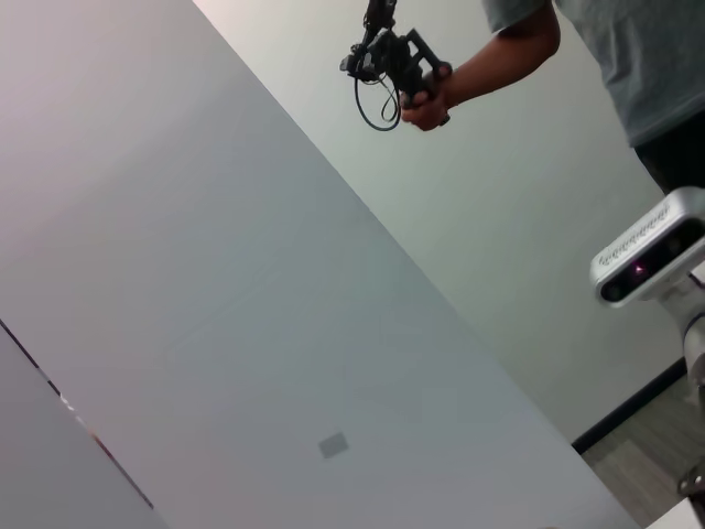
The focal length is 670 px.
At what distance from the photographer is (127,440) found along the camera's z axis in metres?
0.777

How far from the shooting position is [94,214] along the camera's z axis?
30.93 inches

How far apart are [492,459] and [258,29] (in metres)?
1.966

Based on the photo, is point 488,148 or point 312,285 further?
point 488,148

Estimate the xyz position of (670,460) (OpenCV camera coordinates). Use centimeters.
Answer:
(124.5, 73.8, 259.8)

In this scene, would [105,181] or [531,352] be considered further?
[531,352]

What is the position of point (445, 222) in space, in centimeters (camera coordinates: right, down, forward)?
(36.4, -16.6, 243.8)

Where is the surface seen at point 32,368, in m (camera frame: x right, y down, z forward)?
(-0.358, 0.116, 0.775)

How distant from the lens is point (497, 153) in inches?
95.70

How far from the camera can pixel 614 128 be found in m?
2.434

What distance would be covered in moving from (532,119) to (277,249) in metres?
1.888

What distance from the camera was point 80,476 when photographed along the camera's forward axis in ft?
2.456

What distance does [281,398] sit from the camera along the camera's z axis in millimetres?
773

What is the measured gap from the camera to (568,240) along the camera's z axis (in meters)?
2.453

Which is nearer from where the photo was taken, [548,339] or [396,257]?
[396,257]

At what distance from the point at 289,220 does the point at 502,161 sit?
180.1 centimetres

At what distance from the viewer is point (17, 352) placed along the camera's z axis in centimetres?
77.6

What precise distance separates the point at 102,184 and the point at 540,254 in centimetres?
194.7

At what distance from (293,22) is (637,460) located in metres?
2.167

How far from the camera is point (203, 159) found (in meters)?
0.783

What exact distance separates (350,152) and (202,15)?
5.336 ft
